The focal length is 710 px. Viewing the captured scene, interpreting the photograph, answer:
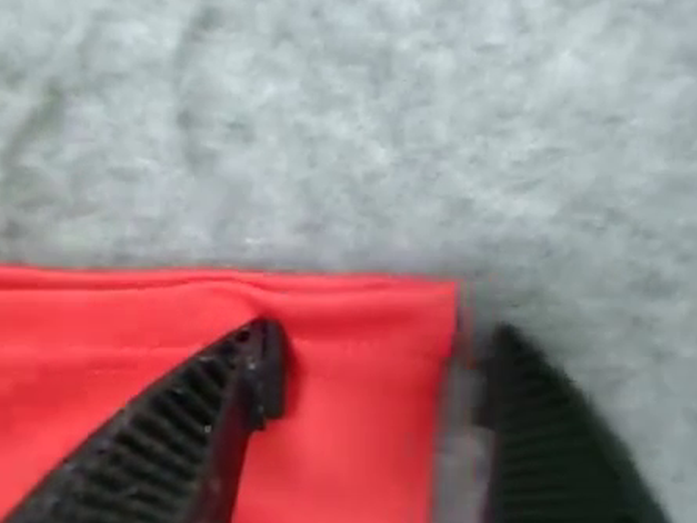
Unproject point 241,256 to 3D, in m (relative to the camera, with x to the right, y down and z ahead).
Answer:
(-0.018, -0.001, 0.122)

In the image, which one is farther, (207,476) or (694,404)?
(694,404)

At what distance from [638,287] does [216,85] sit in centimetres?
7.5

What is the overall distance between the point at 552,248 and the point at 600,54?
0.101 feet

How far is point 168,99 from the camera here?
0.367ft

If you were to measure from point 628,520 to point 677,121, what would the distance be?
0.058 m

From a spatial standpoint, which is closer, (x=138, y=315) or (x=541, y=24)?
(x=541, y=24)

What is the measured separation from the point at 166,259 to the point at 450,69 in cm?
5.7

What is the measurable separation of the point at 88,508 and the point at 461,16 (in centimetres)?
8.3

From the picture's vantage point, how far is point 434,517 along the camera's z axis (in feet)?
0.432

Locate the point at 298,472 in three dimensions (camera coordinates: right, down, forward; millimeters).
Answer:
(-9, 39, 131)

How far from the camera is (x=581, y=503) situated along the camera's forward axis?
0.089m

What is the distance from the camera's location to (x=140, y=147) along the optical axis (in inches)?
4.54

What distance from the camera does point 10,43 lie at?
110 mm

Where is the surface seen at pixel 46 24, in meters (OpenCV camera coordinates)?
(-0.047, -0.037, 0.108)

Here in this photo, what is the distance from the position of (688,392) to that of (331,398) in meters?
0.061

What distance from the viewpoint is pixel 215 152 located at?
0.377ft

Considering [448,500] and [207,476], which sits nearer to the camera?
[207,476]

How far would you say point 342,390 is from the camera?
0.414 feet

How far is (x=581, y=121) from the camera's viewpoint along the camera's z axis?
0.108m

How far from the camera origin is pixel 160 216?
120 mm
